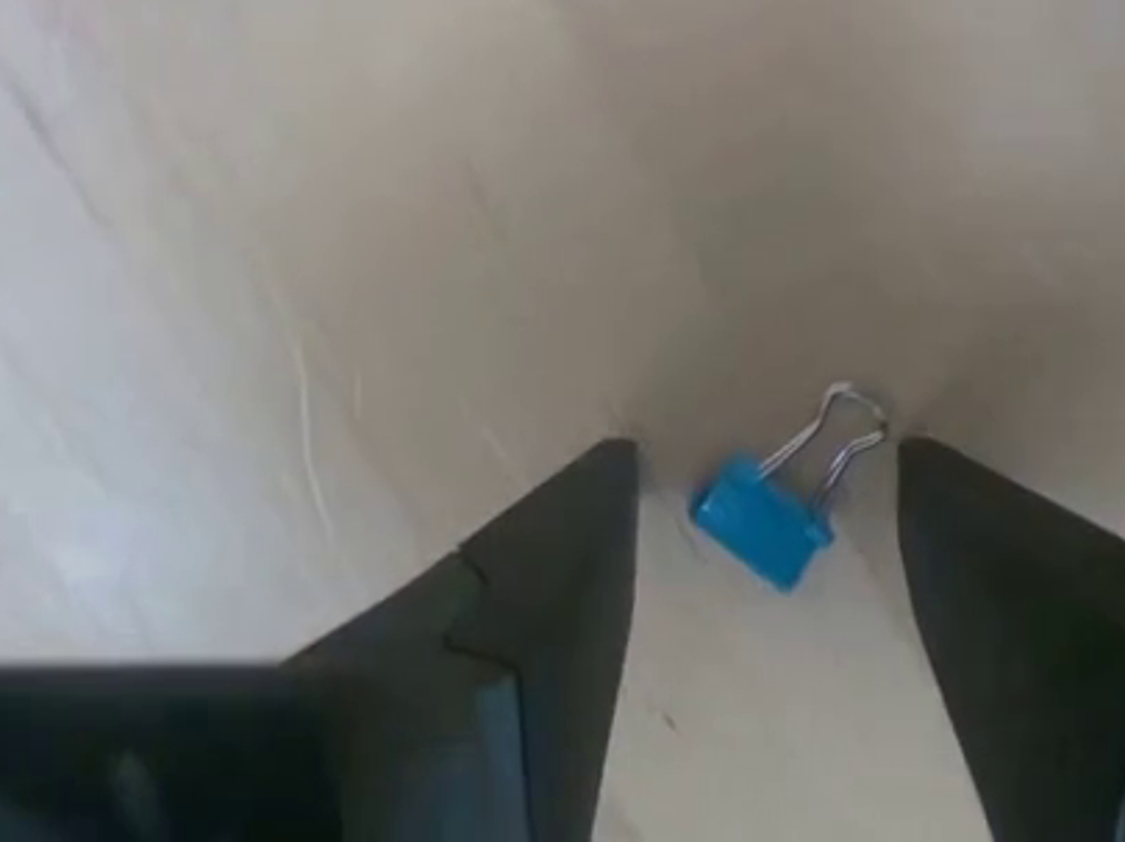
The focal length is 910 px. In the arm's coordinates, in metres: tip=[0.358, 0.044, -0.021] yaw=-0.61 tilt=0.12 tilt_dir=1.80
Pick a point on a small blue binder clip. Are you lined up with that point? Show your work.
Small blue binder clip: at (768, 518)
Going straight down, the gripper lands at: (780, 495)
Error right in the image ≈ -0.002 m
Error up in the image ≈ 0.002 m
Image right, in the arm's axes = (cos(yaw), sin(yaw)) = (cos(-0.61), sin(-0.61)) = (0.820, -0.573)
Image up, in the arm's axes = (-sin(yaw), cos(yaw)) = (0.573, 0.820)
Move = error right × image right + error up × image up = -0.002 × (0.820, -0.573) + 0.002 × (0.573, 0.820) = (0.000, 0.003) m
New position = tip + move = (0.358, 0.044) + (0.000, 0.003) = (0.358, 0.047) m
Distance to move = √(0.000² + 0.003²) = 0.003 m
Lined up (within 0.02 m)? 0.003 < 0.02, so yes
